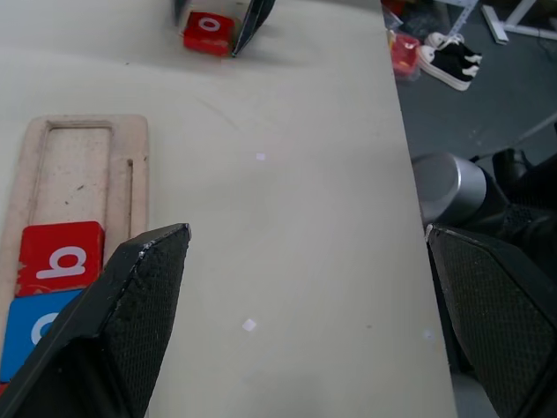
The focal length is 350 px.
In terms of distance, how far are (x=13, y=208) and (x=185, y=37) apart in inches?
5.81

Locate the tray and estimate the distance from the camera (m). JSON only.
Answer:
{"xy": [85, 167], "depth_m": 0.181}

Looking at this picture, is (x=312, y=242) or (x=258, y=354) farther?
(x=312, y=242)

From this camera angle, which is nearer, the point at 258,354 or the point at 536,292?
the point at 536,292

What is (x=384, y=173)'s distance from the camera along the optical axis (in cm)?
21.4

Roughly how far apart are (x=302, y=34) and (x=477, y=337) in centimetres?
25.0

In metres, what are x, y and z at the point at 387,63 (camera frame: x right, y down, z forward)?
(0.085, -0.114, 0.270)

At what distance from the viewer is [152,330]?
7.4 cm

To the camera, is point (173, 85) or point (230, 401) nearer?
point (230, 401)

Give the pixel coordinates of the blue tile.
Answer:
[35, 332]

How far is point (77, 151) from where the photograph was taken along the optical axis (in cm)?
18.5

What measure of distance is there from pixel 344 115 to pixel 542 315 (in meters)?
0.189

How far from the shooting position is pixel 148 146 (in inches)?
7.54

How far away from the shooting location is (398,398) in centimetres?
15.1

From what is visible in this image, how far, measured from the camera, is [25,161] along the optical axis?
0.579 feet

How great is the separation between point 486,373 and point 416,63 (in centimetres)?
148.6

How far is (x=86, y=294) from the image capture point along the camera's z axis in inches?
2.55

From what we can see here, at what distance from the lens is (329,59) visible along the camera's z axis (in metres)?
0.258

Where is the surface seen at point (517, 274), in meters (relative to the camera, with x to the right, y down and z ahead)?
(0.048, 0.013, 0.070)
